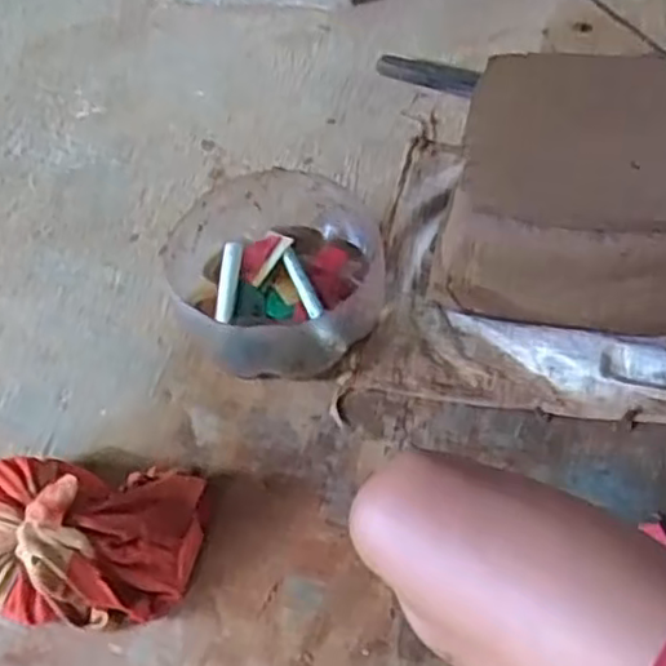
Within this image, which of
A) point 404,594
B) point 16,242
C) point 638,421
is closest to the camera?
point 404,594

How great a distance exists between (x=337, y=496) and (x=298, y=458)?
0.06 m

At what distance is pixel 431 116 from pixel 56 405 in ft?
2.12

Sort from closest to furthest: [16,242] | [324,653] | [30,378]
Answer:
[324,653], [30,378], [16,242]

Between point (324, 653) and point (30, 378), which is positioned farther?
point (30, 378)

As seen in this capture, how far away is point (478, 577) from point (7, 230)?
836 mm

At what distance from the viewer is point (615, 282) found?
82.7cm

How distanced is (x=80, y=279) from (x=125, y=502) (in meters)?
0.36

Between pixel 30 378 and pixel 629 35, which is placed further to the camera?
pixel 629 35

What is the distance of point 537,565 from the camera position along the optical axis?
0.51 metres

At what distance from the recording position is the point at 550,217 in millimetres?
799

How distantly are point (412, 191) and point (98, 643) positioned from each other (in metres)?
0.63

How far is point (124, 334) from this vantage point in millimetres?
988

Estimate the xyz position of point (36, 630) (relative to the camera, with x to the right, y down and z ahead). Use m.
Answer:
(-0.280, 0.281, 0.775)

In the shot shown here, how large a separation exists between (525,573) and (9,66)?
1198 millimetres

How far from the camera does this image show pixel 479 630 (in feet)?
1.74

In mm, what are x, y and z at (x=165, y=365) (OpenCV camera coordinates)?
(-192, 38, 939)

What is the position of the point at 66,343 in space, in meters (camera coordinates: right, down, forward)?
(-0.319, 0.013, 0.981)

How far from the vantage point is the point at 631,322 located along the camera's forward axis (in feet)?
2.91

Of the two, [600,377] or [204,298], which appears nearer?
[600,377]

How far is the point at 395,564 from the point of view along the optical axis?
1.910 feet

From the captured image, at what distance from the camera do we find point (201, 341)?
2.771 ft

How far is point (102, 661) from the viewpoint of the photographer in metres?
0.76
